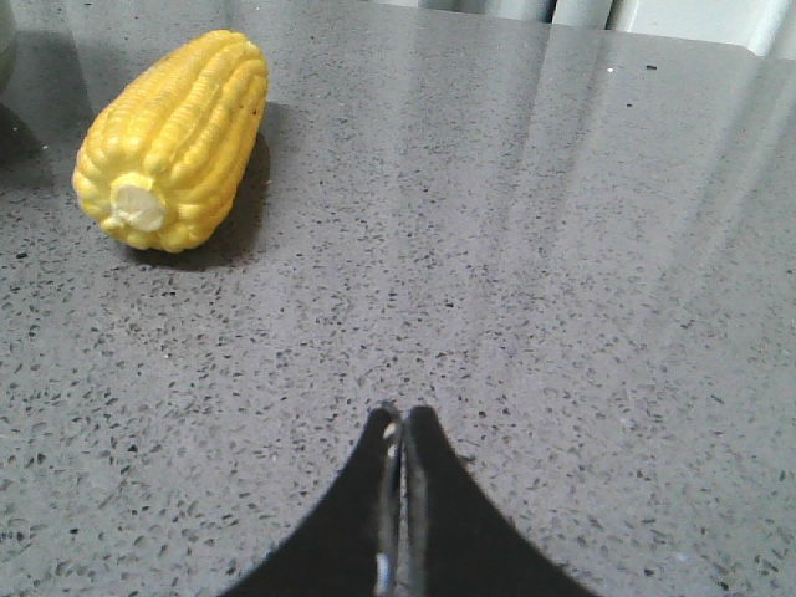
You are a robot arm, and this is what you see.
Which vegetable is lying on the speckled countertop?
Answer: An ear of corn
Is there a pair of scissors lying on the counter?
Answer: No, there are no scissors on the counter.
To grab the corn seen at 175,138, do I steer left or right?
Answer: left
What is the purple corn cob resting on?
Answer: The corn is yellow, and it's on a speckled grey surface.
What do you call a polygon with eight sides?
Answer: An octagon
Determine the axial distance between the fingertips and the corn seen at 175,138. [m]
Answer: roughly 0.102 m
